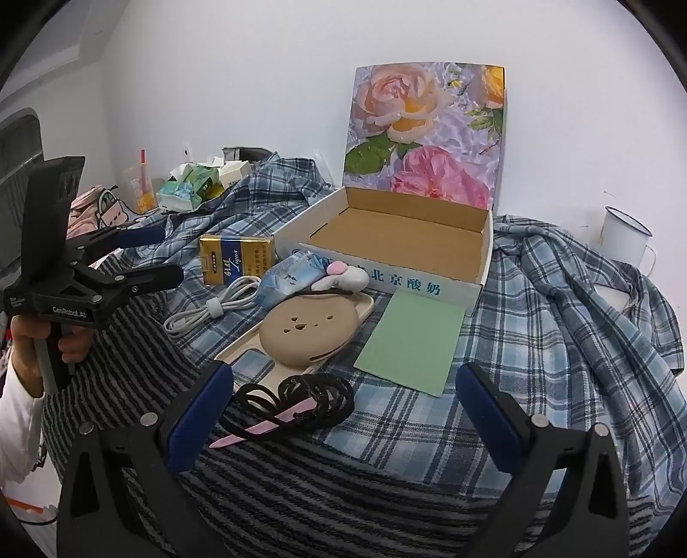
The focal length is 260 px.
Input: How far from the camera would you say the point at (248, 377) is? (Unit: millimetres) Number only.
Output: 179
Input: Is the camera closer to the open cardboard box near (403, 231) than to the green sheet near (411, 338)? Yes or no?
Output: No
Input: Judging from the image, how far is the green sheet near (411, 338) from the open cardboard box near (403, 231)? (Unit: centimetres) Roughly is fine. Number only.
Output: 20
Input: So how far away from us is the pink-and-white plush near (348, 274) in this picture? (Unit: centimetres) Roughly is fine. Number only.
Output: 22
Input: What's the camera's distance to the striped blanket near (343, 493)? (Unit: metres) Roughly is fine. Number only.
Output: 0.11
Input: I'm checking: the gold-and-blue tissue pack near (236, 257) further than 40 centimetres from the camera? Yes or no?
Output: No
